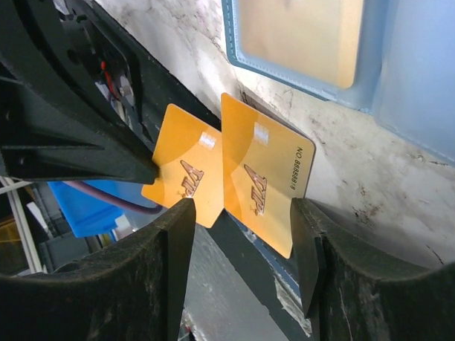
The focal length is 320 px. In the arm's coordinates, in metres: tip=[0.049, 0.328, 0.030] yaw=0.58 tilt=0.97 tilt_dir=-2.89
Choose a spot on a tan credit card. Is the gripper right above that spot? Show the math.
Tan credit card: at (268, 151)
Spot straight below the gripper: (273, 190)
Offset right in the image ≈ -0.004 m
Offset up in the image ≈ 0.019 m
Image right, in the arm's axes = (cos(yaw), sin(yaw)) = (cos(0.58), sin(0.58)) = (0.836, 0.548)
Image up, in the arm's axes = (-sin(yaw), cos(yaw)) = (-0.548, 0.836)
Move = offset right × image right + offset up × image up = -0.004 × (0.836, 0.548) + 0.019 × (-0.548, 0.836) = (-0.014, 0.014) m
Goal = tip + move = (0.049, 0.328) + (-0.014, 0.014) = (0.035, 0.342) m
Distance to move = √((-0.014)² + 0.014²) = 0.01980 m
Lined up (within 0.02 m)? 0.01980 < 0.02, so yes
